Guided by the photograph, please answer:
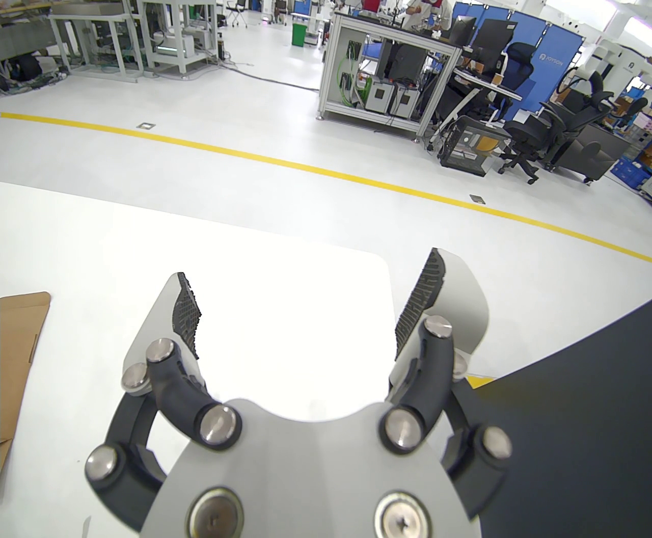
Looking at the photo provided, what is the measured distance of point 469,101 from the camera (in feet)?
7.500

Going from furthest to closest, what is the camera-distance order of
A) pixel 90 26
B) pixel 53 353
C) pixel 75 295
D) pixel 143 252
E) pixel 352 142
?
pixel 90 26
pixel 352 142
pixel 143 252
pixel 75 295
pixel 53 353

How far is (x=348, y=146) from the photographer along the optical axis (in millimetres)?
2285

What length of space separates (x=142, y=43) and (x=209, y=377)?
14.452ft

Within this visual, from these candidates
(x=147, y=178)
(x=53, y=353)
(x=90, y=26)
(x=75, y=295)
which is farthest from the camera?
(x=90, y=26)

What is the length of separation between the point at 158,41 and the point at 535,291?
15.075ft

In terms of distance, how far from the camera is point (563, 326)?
131.6 cm

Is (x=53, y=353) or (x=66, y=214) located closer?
(x=53, y=353)

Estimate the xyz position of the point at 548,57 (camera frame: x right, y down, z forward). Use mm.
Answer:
(5069, -4458, 4534)

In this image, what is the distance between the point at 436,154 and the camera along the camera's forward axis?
2554 millimetres

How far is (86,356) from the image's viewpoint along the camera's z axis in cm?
27.7

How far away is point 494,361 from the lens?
43.79 inches

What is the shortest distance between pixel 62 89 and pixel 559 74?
8.685 meters

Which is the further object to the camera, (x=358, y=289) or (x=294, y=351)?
(x=358, y=289)

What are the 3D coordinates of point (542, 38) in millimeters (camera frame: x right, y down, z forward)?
(4843, -4771, 4395)

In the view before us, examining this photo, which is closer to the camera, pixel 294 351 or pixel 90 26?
pixel 294 351

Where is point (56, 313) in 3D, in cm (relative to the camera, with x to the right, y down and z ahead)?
(-33.6, 6.4, 30.3)

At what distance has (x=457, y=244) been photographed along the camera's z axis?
1608 millimetres

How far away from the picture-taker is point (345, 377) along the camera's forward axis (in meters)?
0.302

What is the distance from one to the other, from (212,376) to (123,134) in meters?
2.443

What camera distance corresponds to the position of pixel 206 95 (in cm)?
263.3

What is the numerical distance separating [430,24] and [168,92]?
292.7 centimetres

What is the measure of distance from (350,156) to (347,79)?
3.186ft
